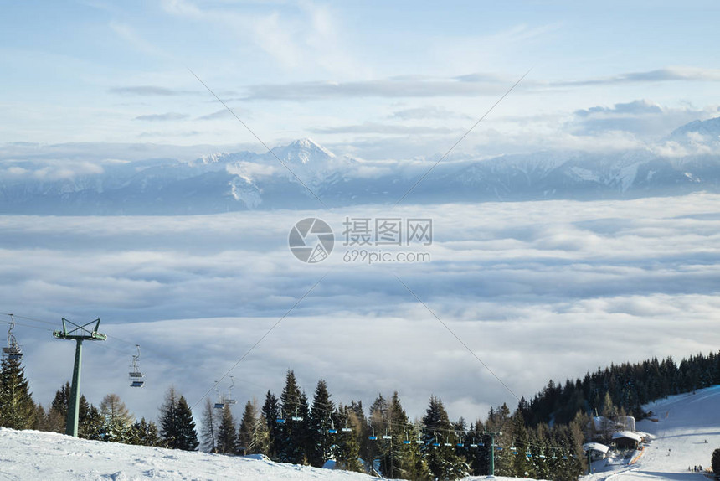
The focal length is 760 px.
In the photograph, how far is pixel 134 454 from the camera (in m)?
31.8

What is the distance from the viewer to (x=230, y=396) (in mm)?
62344

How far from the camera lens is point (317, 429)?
70750 mm

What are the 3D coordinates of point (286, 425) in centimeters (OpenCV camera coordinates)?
(-693, 1745, 7206)

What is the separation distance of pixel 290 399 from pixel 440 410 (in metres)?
15.0

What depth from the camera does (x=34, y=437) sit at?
32.6 metres

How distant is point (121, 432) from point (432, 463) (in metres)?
27.8

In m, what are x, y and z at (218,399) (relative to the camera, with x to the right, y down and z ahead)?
(-14.01, 15.75, 75.69)

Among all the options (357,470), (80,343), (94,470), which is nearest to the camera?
(94,470)

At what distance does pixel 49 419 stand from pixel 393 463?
36422mm

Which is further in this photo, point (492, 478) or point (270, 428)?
point (270, 428)

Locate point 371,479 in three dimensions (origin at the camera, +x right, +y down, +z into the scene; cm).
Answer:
(53, 1121, 3575)

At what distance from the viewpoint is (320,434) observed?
7044cm

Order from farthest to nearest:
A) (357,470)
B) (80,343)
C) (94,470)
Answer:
(357,470) → (80,343) → (94,470)

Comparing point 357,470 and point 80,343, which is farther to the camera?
point 357,470

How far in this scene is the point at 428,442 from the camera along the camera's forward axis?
232 feet

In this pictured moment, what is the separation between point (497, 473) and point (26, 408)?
46407mm

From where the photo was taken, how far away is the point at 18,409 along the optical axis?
215ft

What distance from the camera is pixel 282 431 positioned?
72562mm

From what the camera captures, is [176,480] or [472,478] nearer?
[176,480]

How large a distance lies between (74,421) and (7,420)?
86.3 ft

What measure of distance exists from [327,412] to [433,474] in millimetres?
11115

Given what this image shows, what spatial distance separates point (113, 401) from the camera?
71.9 m
